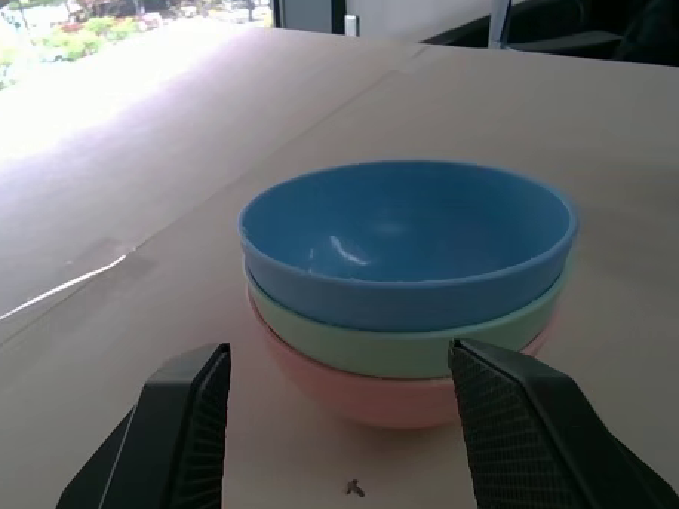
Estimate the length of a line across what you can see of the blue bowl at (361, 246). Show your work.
Real span ≈ 11.2 cm
Opposite edges: (243, 246), (571, 246)
Apparent span = 571 − 243 = 328 px
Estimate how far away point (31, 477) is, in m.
0.24
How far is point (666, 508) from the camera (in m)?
0.06
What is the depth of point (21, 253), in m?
0.39
